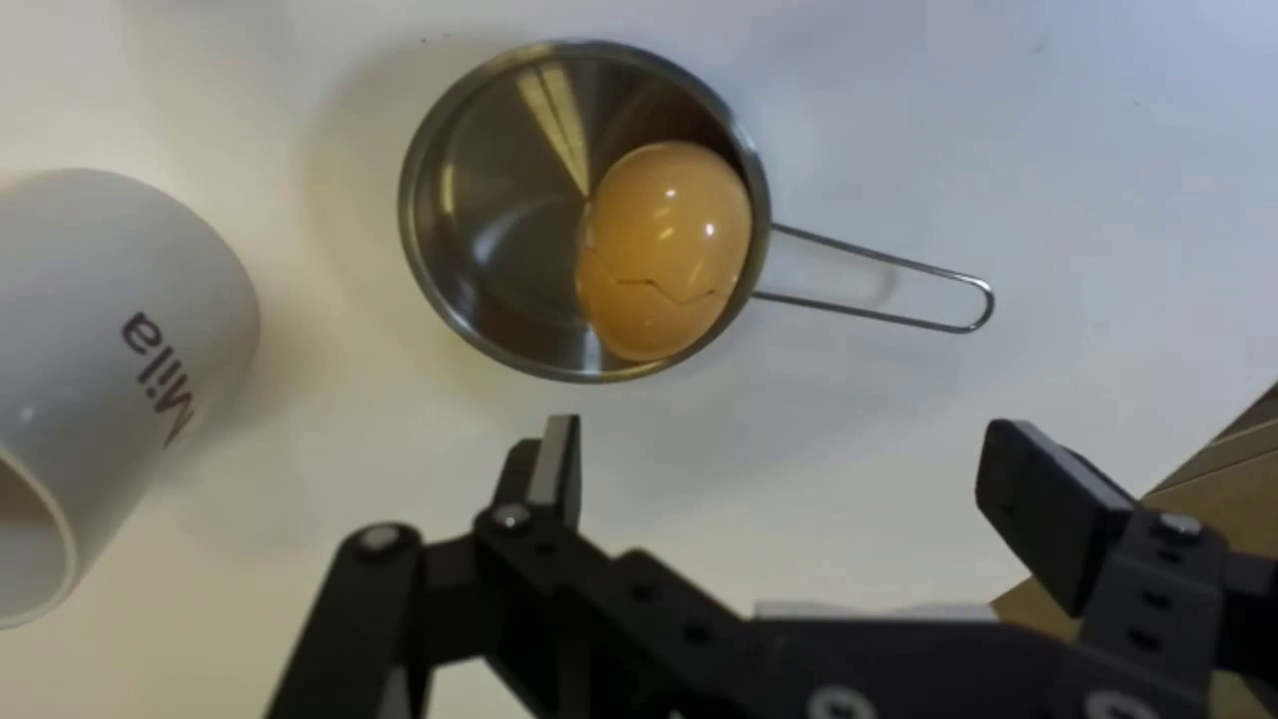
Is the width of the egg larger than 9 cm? nope
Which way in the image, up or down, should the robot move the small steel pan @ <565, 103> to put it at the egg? down
